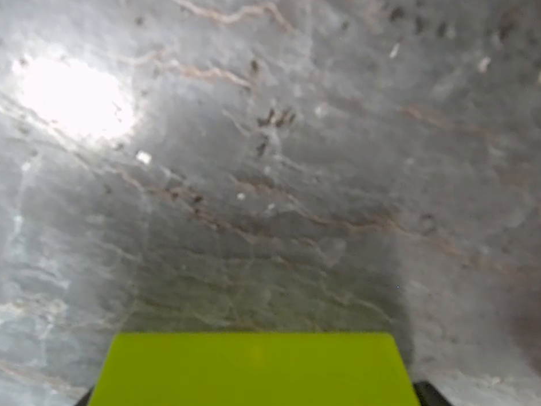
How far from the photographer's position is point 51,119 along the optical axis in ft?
0.214

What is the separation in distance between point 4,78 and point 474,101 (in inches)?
3.12

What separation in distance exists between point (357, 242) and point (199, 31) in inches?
1.91

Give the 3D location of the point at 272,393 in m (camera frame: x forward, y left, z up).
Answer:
(0.080, 0.000, -0.035)

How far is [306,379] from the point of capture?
8.2 cm

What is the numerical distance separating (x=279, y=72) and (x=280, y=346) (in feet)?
0.181

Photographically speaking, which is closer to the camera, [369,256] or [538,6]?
[538,6]

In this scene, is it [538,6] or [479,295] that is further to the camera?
[479,295]

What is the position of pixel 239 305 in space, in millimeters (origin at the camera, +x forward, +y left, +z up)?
(86, 7, -21)

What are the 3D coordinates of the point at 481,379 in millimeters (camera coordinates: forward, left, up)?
(102, -54, -42)

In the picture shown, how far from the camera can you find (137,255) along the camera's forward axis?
0.259ft

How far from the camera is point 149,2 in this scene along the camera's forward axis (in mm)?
57

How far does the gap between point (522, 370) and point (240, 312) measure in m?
0.075

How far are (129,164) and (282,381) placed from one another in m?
0.051

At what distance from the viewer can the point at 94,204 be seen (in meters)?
0.073

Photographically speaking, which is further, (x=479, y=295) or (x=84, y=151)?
(x=479, y=295)

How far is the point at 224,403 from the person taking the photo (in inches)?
3.04

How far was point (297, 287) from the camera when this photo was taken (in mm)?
85

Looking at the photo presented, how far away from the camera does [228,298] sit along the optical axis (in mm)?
85

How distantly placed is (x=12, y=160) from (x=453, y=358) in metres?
0.105

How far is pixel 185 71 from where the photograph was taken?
0.205ft
